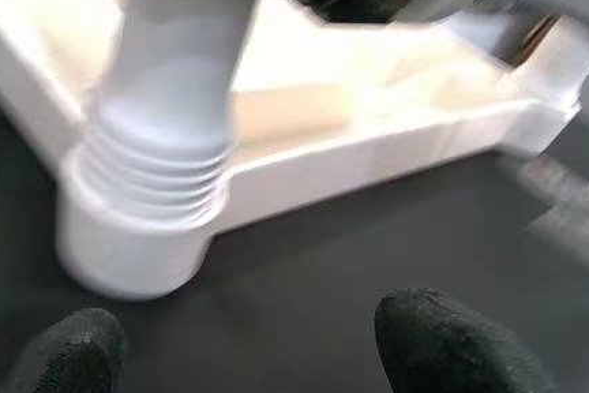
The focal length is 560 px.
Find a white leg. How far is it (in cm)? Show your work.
Location: (143, 183)
Opposite edges: (88, 114), (231, 148)
Size in the image = √((231 − 88)² + (148 − 114)²) = 147 px
Actual size ≈ 4.7 cm
Distance from the camera = focal length × actual size / size in the image = 560 × 4.7 / 147 = 17.9 cm
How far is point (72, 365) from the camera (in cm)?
7.8
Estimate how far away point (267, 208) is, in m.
0.273
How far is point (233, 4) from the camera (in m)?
0.150
